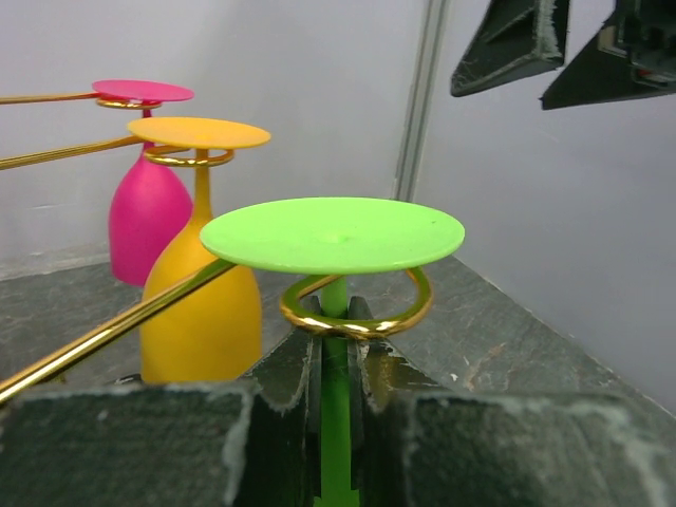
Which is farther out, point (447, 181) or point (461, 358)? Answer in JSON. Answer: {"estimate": "point (447, 181)"}
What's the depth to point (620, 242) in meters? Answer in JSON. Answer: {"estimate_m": 0.509}
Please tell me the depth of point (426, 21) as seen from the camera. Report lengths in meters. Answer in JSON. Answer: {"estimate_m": 0.679}
